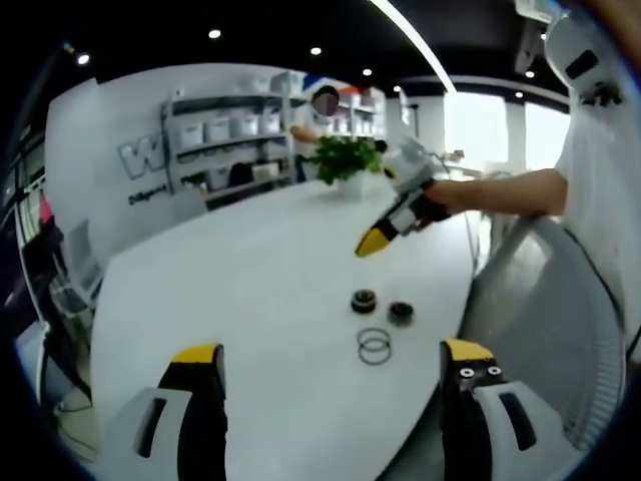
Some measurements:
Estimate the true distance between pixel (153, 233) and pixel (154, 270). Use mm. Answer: 669
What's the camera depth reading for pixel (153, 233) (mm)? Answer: 942
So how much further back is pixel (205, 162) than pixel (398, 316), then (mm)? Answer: 1934
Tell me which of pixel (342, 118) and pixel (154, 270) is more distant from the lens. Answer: pixel (342, 118)
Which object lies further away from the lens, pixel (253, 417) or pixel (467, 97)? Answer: pixel (467, 97)
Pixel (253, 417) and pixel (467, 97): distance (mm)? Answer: 5746
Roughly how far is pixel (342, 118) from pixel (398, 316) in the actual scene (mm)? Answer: 3862
